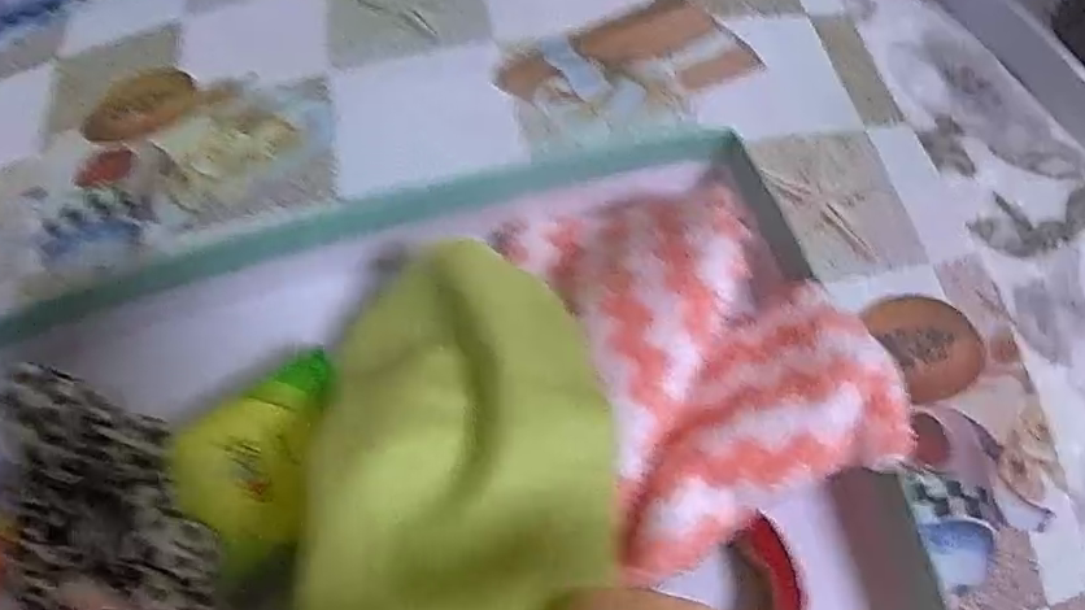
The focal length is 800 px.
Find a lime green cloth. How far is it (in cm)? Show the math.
Location: (457, 474)
Endpoints: (302, 541), (614, 554)
Apparent size = sqrt((614 - 302)^2 + (554 - 541)^2) = 312 px
Real size ≈ 6.9 cm
Distance from the camera = focal length * real size / apparent size = 800 * 6.9 / 312 = 17.7 cm
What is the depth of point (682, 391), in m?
0.19
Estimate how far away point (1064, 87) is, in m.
0.26
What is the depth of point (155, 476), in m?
0.18
